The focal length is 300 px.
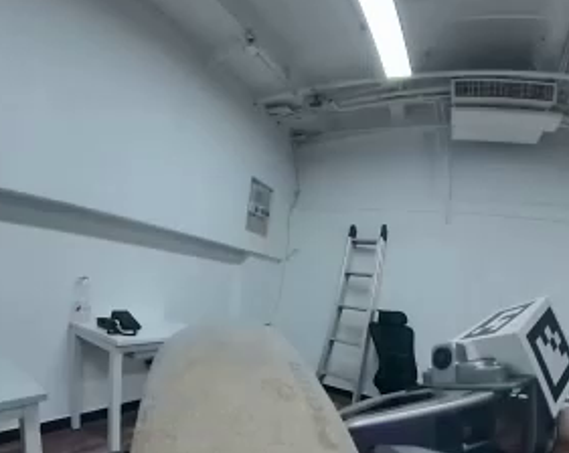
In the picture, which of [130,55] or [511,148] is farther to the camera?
[511,148]

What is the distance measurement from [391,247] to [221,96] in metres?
2.12

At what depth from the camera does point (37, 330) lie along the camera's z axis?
52.53 inches

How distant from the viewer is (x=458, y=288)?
104.98 inches

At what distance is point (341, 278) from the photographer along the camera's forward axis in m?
3.06

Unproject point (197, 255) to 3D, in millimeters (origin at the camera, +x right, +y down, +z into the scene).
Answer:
(-729, 230, 2507)

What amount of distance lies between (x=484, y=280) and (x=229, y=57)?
2970 millimetres

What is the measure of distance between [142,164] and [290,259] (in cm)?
203.8

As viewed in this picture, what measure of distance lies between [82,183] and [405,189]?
2.85 meters

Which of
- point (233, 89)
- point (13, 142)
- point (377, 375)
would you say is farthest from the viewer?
point (233, 89)

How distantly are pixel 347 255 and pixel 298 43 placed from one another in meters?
1.99

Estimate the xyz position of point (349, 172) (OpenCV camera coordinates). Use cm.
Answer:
(71.4, -60.6, 347.5)

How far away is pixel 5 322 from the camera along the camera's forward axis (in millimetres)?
1185

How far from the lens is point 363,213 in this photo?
3289mm

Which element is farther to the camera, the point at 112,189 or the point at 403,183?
the point at 403,183

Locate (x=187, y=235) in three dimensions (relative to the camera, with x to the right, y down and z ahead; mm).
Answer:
(-723, 51, 2241)

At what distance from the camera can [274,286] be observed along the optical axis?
3377 mm

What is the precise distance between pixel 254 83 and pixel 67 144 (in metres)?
1.88

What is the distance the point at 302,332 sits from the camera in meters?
3.21

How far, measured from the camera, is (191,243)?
96.53 inches

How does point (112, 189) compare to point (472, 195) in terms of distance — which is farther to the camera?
point (472, 195)

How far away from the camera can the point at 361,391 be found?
256.8 cm

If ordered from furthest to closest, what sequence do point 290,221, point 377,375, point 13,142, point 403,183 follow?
point 290,221, point 403,183, point 377,375, point 13,142
